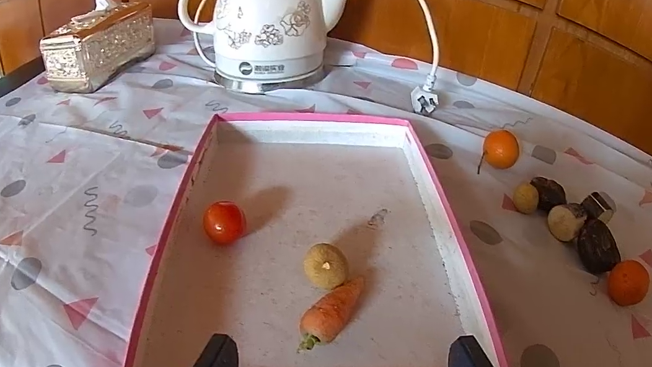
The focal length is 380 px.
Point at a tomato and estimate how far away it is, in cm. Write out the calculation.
Pixel: (222, 219)
Endpoints: (212, 204), (235, 240)
Span in the image = √((235 - 212)² + (240 - 204)²) = 43 px
True span ≈ 2.8 cm
Distance from the camera = focal length · true span / span in the image = 380 · 2.8 / 43 = 24.7 cm
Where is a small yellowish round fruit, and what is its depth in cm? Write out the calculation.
Pixel: (326, 267)
Endpoints: (314, 244), (336, 287)
Span in the image = √((336 - 314)² + (287 - 244)²) = 48 px
True span ≈ 2.8 cm
Distance from the camera = focal length · true span / span in the image = 380 · 2.8 / 48 = 22.2 cm
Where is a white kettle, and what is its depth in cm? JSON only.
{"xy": [274, 18], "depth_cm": 38.0}
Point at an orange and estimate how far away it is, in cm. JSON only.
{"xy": [629, 278], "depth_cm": 24.6}
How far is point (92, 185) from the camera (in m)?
0.291
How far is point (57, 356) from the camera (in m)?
0.174
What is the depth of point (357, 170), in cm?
32.8
